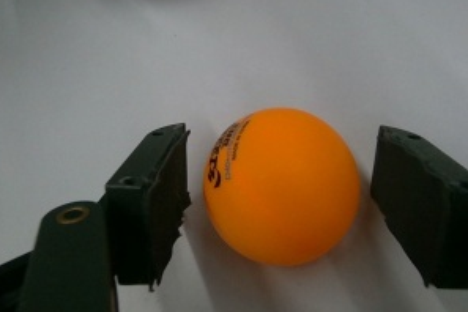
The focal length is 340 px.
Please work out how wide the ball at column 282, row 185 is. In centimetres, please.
3.8 cm

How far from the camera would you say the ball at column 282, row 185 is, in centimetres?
7.4 cm

